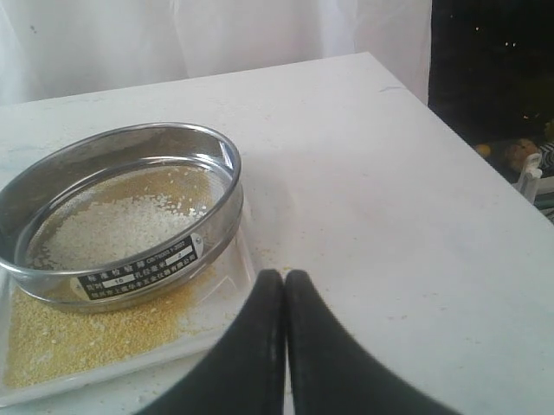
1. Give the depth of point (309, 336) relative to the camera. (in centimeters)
About 8.2 centimetres.
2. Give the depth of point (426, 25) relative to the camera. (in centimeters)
About 72.6 centimetres.
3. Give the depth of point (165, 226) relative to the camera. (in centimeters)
About 39.4 centimetres.
